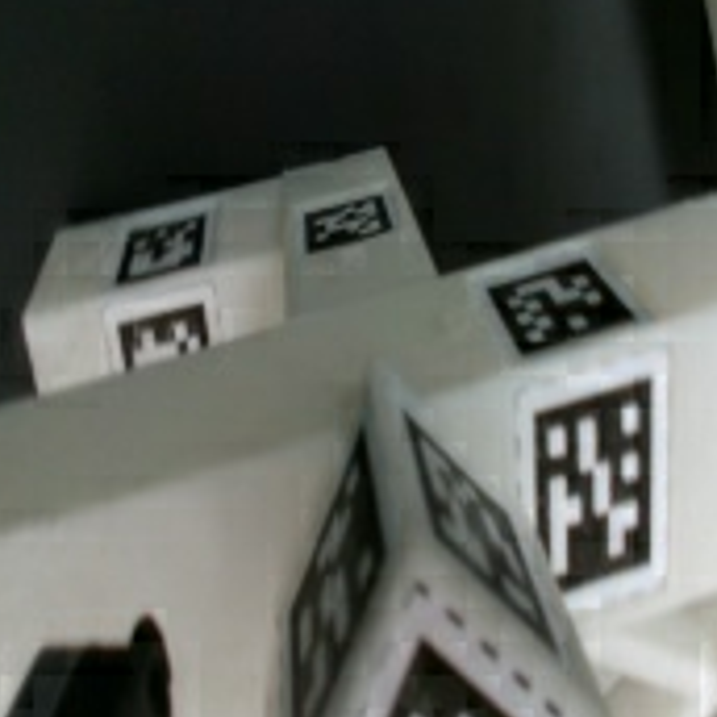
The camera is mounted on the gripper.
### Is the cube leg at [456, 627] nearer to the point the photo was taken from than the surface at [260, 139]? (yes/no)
yes

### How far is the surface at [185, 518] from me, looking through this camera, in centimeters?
That's 10 centimeters.

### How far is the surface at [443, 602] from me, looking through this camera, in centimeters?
Its depth is about 7 centimeters.

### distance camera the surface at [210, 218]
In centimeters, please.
It's roughly 18 centimeters from the lens.

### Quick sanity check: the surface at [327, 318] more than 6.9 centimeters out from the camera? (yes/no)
yes

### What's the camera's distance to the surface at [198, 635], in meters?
Its depth is about 0.10 meters.

